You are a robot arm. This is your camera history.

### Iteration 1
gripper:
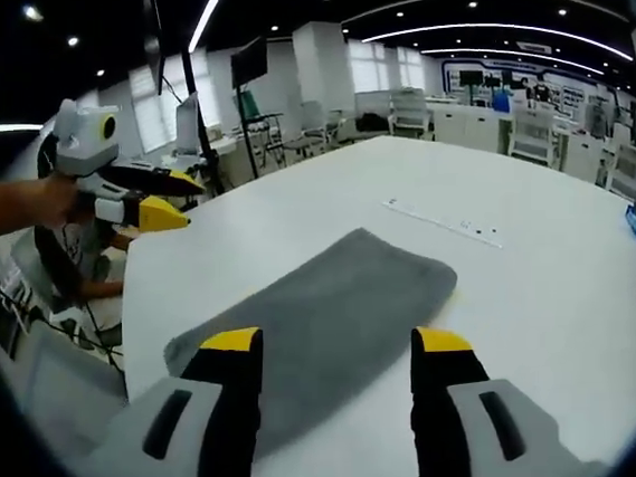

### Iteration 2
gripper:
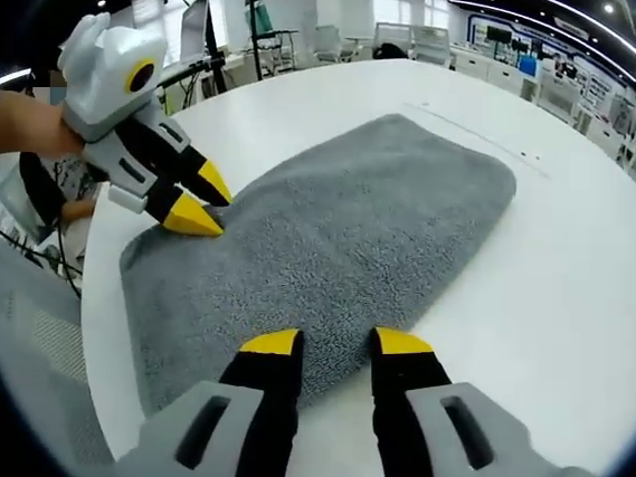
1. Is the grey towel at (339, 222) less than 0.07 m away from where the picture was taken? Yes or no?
no
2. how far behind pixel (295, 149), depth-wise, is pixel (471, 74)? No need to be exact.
1.4 m
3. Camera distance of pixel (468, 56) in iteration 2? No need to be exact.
1.5 m
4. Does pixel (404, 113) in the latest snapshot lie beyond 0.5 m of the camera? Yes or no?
no
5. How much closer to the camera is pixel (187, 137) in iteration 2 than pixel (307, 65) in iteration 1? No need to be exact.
3.4 m
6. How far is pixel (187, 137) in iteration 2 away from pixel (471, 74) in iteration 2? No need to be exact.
2.8 m
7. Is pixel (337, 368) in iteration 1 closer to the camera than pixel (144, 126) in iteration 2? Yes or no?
no
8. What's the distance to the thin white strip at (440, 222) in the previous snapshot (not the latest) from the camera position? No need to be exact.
0.4 m
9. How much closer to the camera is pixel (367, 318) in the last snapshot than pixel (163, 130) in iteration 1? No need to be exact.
3.3 m
